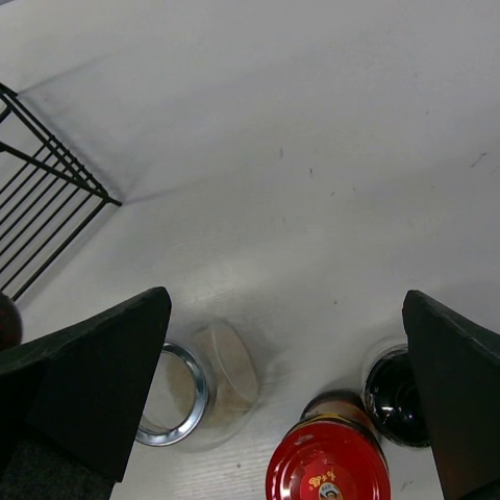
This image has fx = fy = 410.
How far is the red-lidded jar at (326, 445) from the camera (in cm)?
21.9
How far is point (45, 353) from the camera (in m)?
0.086
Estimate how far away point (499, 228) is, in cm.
34.8
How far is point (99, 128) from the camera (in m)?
0.422
